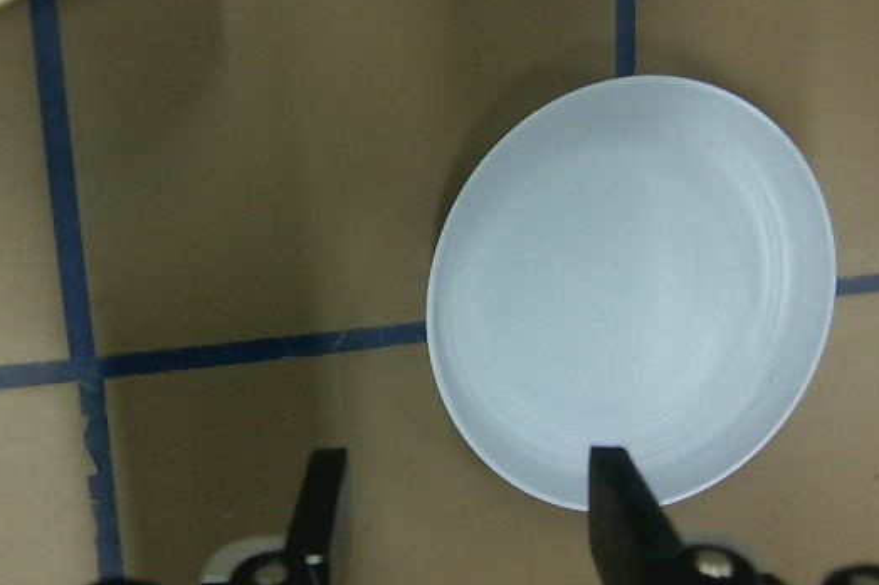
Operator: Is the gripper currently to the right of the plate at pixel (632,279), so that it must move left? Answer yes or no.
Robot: no
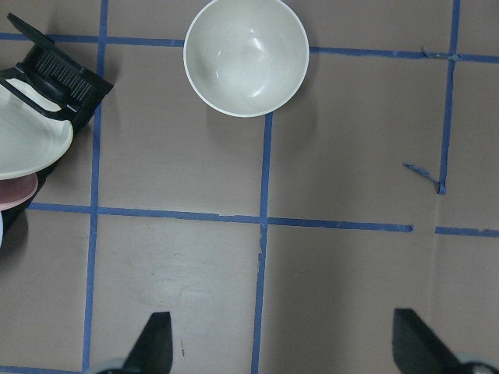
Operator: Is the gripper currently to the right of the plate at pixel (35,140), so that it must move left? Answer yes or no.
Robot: yes
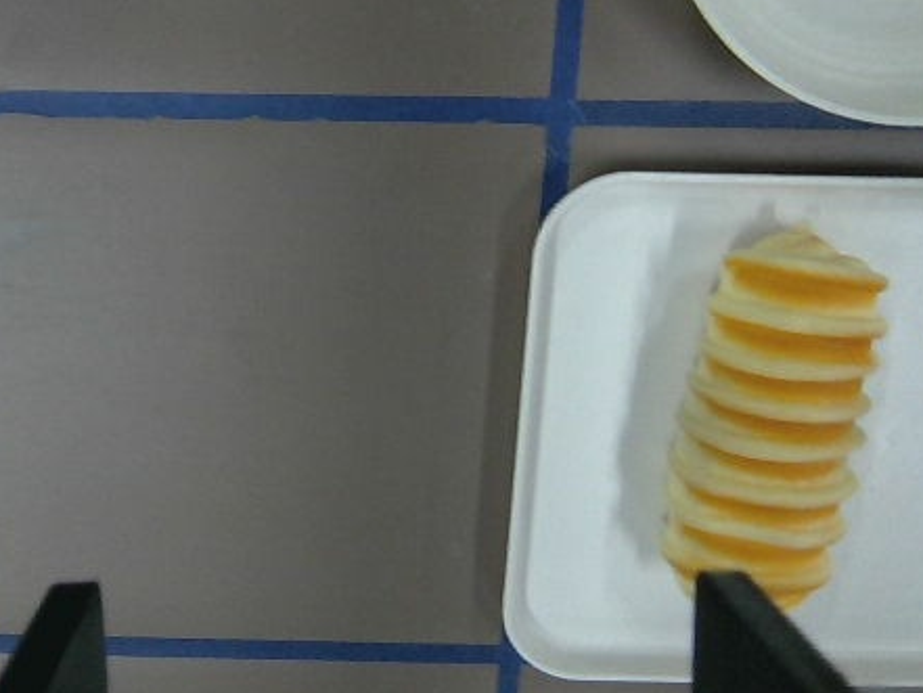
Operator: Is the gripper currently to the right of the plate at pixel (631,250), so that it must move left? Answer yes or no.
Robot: no
